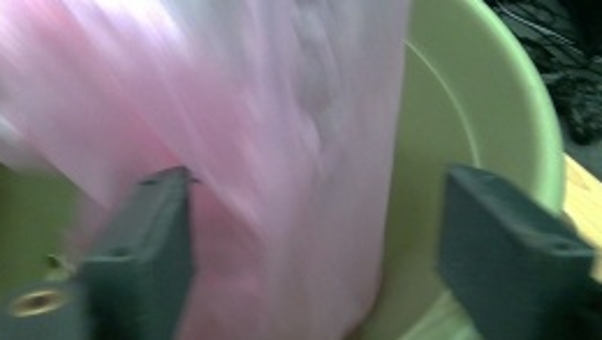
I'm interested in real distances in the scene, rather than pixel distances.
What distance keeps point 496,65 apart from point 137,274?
0.500ft

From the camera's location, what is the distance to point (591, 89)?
150.4 cm

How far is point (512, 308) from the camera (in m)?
0.075

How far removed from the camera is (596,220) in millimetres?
410

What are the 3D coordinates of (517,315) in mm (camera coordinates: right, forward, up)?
(31, 74, -21)

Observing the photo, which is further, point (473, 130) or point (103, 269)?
point (473, 130)

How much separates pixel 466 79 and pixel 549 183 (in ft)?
0.236

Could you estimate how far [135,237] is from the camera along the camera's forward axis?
0.228ft

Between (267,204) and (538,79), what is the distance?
107 mm

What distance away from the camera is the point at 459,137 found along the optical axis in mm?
194

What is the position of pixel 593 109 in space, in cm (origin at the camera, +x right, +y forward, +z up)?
(83.2, 146.7, 17.2)

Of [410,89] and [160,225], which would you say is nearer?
[160,225]

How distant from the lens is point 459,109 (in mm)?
195

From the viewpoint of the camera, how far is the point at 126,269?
0.063 meters

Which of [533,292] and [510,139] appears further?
[510,139]

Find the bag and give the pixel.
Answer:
(251, 63)

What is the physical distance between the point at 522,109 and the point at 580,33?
5.882 ft

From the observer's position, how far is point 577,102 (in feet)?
4.837
